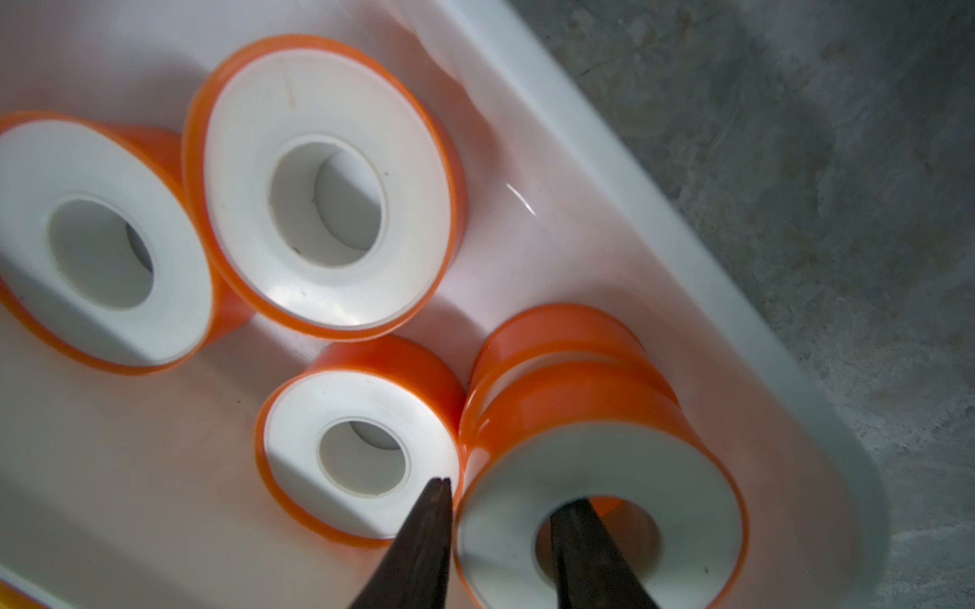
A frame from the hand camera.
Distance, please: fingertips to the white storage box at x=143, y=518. approx. 10.8 cm
